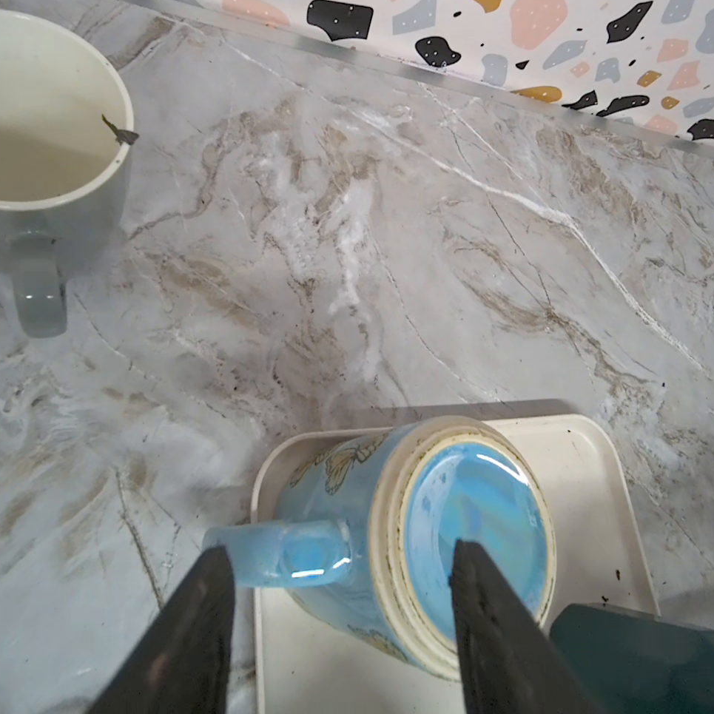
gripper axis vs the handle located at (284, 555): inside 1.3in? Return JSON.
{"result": false}
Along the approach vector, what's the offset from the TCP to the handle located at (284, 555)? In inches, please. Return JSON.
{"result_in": 2.2}
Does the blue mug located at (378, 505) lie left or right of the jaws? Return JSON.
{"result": "right"}
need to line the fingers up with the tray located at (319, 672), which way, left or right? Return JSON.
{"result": "left"}
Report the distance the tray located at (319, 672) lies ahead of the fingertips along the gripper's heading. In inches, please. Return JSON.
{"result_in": 3.3}
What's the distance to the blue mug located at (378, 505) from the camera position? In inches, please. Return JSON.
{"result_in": 6.9}
